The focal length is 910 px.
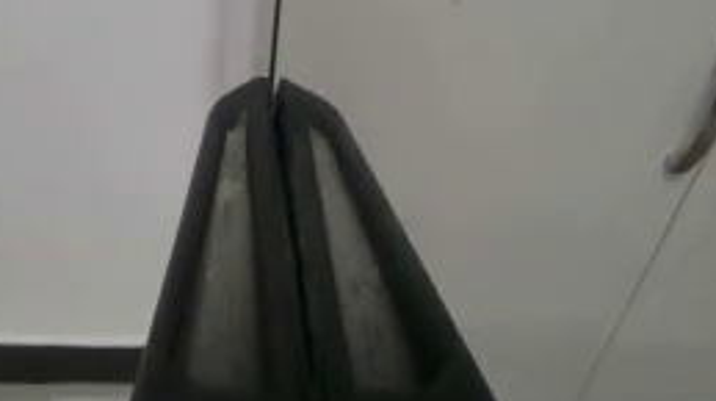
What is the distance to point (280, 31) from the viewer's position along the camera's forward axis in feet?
1.24

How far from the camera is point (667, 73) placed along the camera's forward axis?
1.439ft

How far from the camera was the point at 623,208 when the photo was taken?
49.9 centimetres

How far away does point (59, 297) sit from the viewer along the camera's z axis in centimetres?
84.0

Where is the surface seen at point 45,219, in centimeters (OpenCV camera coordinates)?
(-27.8, 1.8, 77.0)

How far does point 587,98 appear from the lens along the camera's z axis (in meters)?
0.44

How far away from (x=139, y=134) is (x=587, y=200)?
0.38 m

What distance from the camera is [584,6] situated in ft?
1.32

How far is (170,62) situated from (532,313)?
0.32 m

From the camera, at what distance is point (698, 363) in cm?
61.5

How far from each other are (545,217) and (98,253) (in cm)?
46.0

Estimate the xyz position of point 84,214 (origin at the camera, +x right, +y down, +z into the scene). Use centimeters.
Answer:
(-24.3, 1.3, 77.2)

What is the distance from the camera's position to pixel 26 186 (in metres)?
0.74

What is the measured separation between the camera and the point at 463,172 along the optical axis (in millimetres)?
459

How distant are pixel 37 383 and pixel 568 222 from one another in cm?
62.9

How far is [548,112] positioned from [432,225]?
0.277 feet

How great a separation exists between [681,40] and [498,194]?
4.37 inches

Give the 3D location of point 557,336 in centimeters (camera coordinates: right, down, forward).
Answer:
(11.5, 8.0, 57.4)
